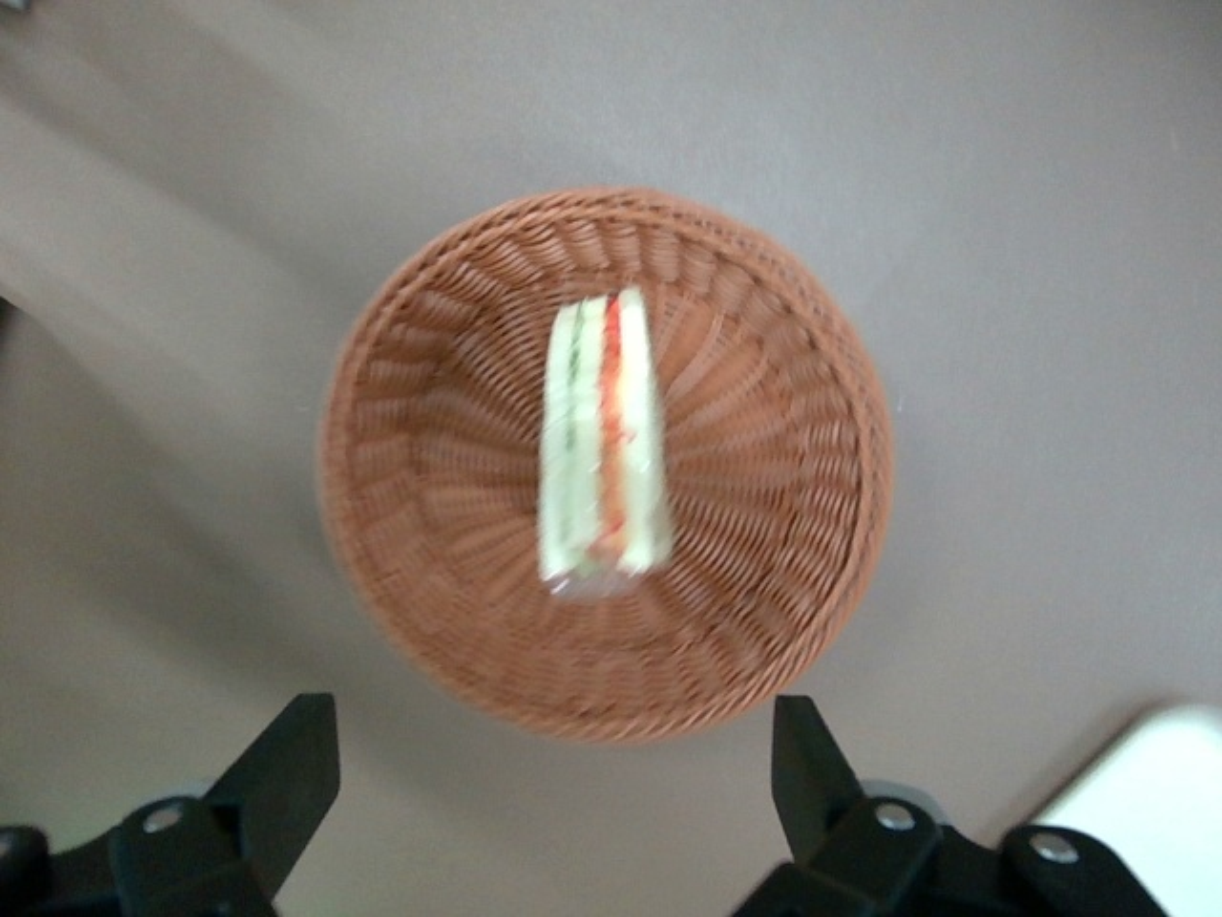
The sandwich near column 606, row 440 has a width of 0.055 m.
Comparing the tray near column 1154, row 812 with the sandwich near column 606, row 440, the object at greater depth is the tray.
